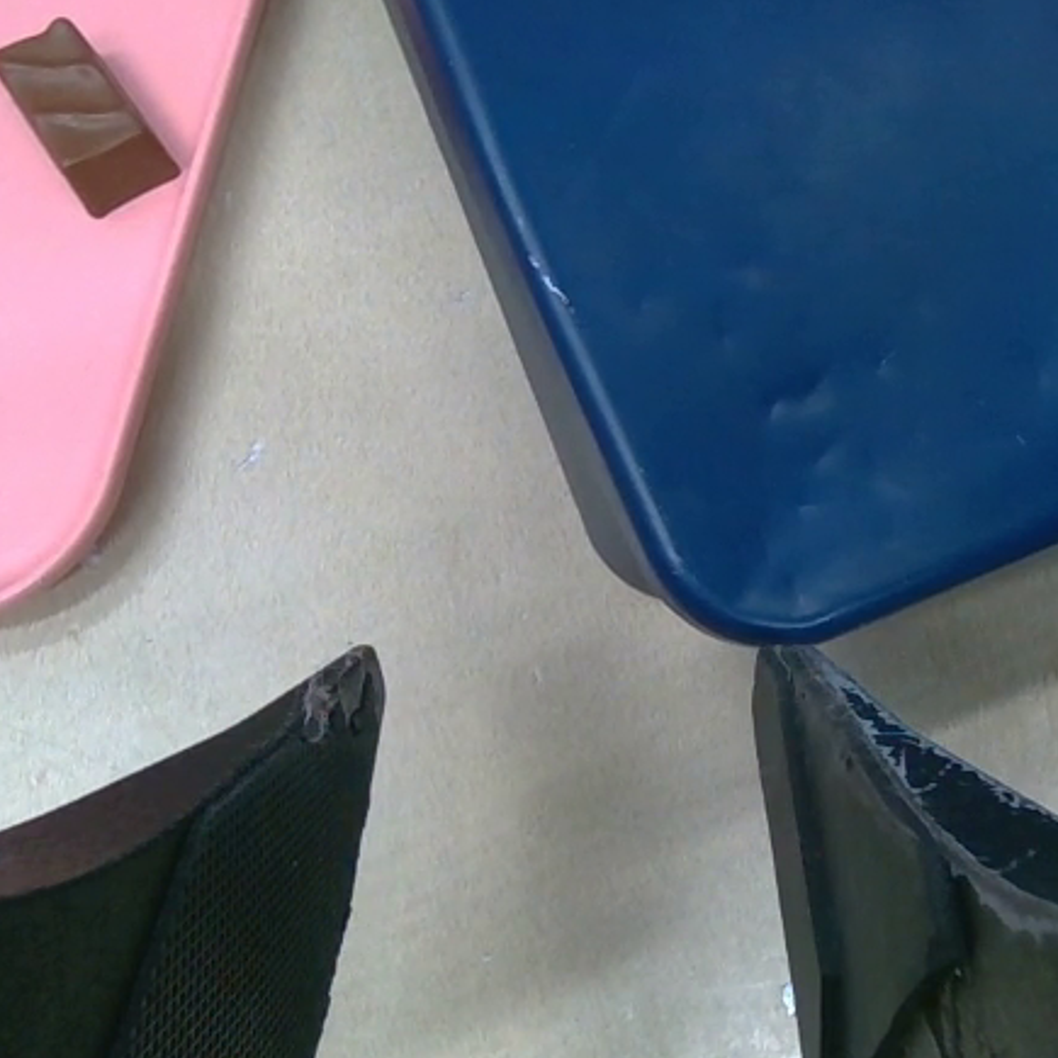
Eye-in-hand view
What does the brown chocolate measure across? Use a full sentence. -> A grasp on the brown chocolate requires a jaw opening of about 1.9 cm.
Longest side of the brown chocolate — how long? Use a full sentence. -> At full length, the brown chocolate measures close to 3.7 cm.
Compute the depth of the brown chocolate in camera coordinates. Use a full sentence. -> In camera coordinates, the brown chocolate has a depth of 21.1 cm.
